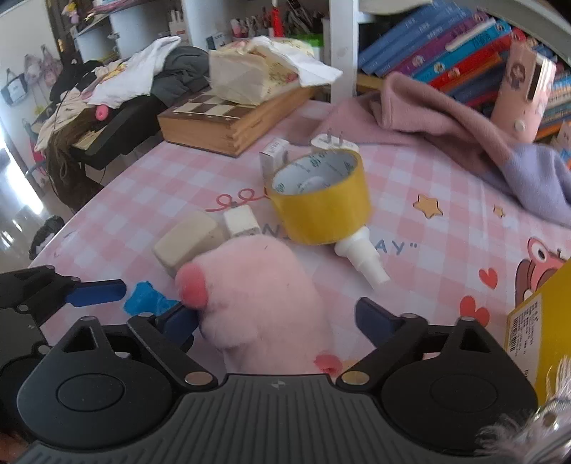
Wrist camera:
Is the point at x=155, y=73 set back farther from the camera than the point at x=196, y=198?
Answer: yes
Please report the distance between the lens and the point at x=270, y=332. Give it in cm. Number only.
Answer: 11
closer to camera: the point at x=78, y=115 or the point at x=361, y=285?
Answer: point at x=361, y=285
I want to know how far the point at x=142, y=280 is from the camera. Give it in cm. Number only.
Answer: 22
distance from camera to the point at x=188, y=174? Give it in cm. Number only.
Answer: 31
